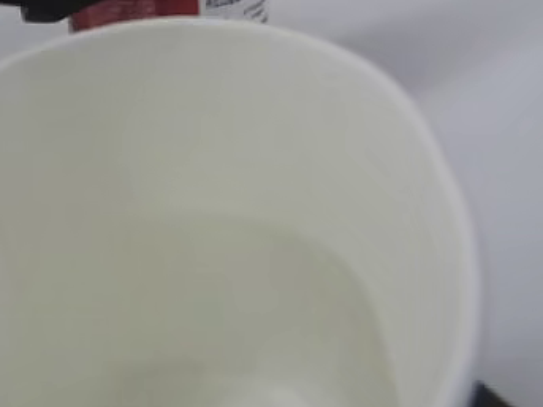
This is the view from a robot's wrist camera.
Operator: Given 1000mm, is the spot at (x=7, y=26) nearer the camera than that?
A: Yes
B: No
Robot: A
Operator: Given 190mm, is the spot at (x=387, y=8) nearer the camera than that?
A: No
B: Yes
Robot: A
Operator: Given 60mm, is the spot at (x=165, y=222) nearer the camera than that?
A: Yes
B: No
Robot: B
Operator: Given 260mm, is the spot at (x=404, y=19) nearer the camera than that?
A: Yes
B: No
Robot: B
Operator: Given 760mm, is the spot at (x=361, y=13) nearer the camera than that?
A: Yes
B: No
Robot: A
